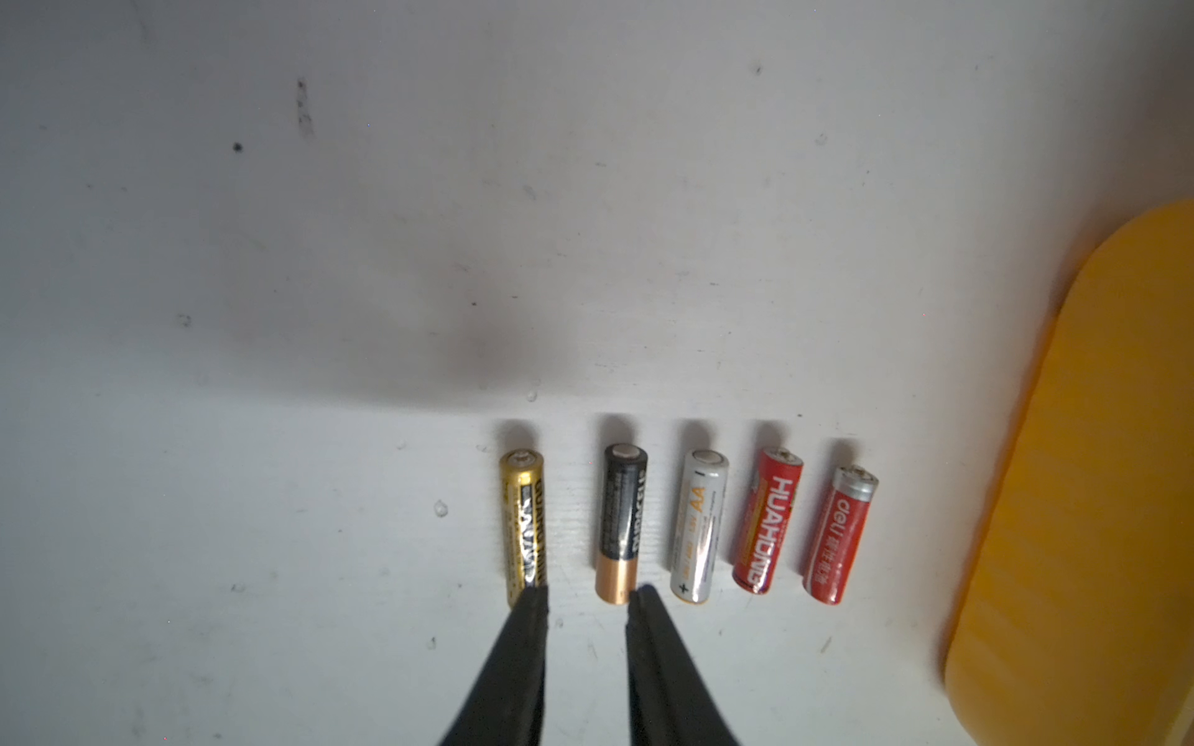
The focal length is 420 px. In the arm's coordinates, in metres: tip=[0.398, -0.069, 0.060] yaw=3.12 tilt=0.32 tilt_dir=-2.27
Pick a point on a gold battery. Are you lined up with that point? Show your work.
Gold battery: at (520, 462)
Where the gripper would land: (564, 497)
Error right in the picture ≈ -0.014 m
Error up in the picture ≈ 0.018 m
Picture right, in the arm's axes = (cos(yaw), sin(yaw)) = (cos(3.12), sin(3.12)) = (-1.000, 0.022)
Picture up, in the arm's axes = (-sin(yaw), cos(yaw)) = (-0.022, -1.000)
Move = error right × picture right + error up × picture up = -0.014 × (-1.000, 0.022) + 0.018 × (-0.022, -1.000) = (0.014, -0.018) m
Goal = tip + move = (0.398, -0.069) + (0.014, -0.018) = (0.412, -0.087) m
Distance to move = √(0.014² + (-0.018)²) = 0.023 m
Lined up (within 0.02 m)? 0.023 ≥ 0.02, so no
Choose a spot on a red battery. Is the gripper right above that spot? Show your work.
Red battery: at (777, 472)
Where the gripper would land: (564, 497)
Error right in the picture ≈ 0.069 m
Error up in the picture ≈ 0.007 m
Picture right, in the arm's axes = (cos(yaw), sin(yaw)) = (cos(3.12), sin(3.12)) = (-1.000, 0.022)
Picture up, in the arm's axes = (-sin(yaw), cos(yaw)) = (-0.022, -1.000)
Move = error right × picture right + error up × picture up = 0.069 × (-1.000, 0.022) + 0.007 × (-0.022, -1.000) = (-0.069, -0.005) m
Goal = tip + move = (0.398, -0.069) + (-0.069, -0.005) = (0.329, -0.074) m
Distance to move = √((-0.069)² + (-0.005)²) = 0.069 m
Lined up (within 0.02 m)? 0.069 ≥ 0.02, so no
